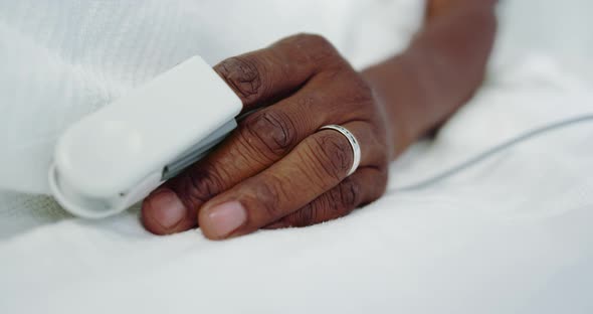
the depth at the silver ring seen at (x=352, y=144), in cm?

29.2 cm

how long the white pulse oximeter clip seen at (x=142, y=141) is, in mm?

61 mm

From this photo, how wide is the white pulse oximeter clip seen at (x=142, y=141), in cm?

2.8 cm

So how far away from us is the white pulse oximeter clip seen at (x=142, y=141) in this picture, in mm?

238 mm

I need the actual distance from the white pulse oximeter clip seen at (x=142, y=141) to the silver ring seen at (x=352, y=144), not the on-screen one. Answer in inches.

3.4 in

